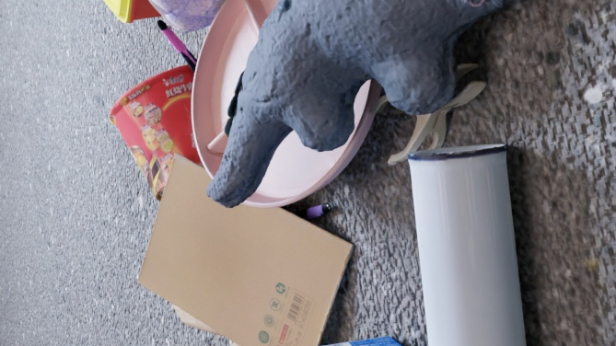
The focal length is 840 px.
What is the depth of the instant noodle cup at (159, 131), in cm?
91.4
